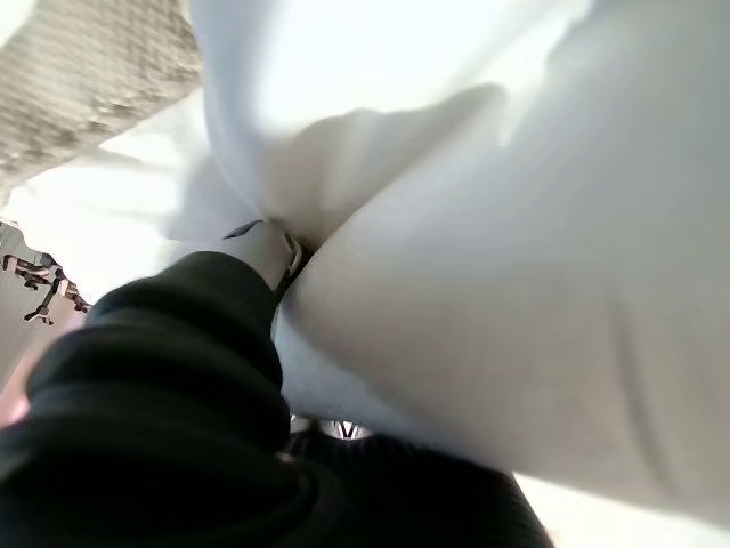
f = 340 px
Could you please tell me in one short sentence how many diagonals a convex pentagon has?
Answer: A convex pentagon has five diagonals.
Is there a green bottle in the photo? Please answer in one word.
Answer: No
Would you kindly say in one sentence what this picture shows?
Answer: The picture shows a close-up of a black-sleeved arm reaching into folds of soft white fabric, with a beige woven-looking material in the upper left corner.
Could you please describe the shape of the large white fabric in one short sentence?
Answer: It is an irregular, puffy shape with rounded bulges and deep folds.
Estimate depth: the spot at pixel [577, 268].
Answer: 10.3 cm.
